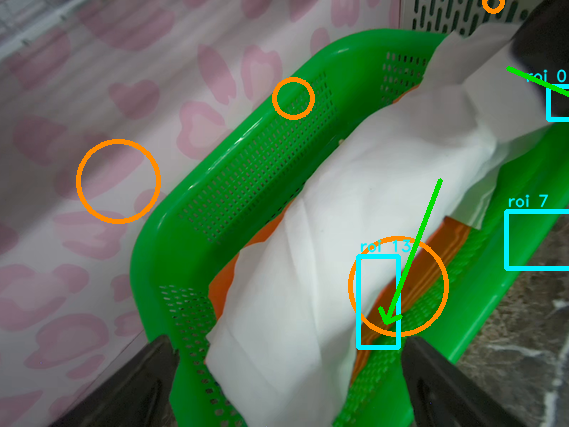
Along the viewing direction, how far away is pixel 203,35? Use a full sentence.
Pixel 203,35 lies at roughly 8.4 inches from the camera.
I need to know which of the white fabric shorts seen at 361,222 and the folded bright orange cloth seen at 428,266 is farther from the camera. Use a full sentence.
Comparing the white fabric shorts seen at 361,222 with the folded bright orange cloth seen at 428,266, the object at greater depth is the folded bright orange cloth.
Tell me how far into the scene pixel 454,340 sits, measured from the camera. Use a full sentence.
The depth of pixel 454,340 is 5.0 inches.
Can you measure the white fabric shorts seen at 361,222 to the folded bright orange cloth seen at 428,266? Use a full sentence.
As the crow flies, the white fabric shorts seen at 361,222 to the folded bright orange cloth seen at 428,266 is 3.4 inches.
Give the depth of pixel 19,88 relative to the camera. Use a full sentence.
Pixel 19,88 is at a depth of 6.4 inches.
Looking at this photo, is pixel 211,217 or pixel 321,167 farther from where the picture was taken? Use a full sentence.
Between pixel 211,217 and pixel 321,167, the more distant from the lens is pixel 211,217.
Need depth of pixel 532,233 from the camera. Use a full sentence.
Relative to the camera, pixel 532,233 sits at a depth of 5.3 inches.
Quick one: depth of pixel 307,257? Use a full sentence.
The z-distance from the camera to pixel 307,257 is 5.5 inches.
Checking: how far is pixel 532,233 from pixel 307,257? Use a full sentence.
The distance of pixel 532,233 from pixel 307,257 is about 5.2 inches.
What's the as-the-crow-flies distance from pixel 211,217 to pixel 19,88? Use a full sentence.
The vector from pixel 211,217 to pixel 19,88 has a length of 6.6 inches.
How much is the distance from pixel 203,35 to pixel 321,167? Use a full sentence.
Pixel 321,167 lies at a distance from pixel 203,35 of about 6.2 inches.
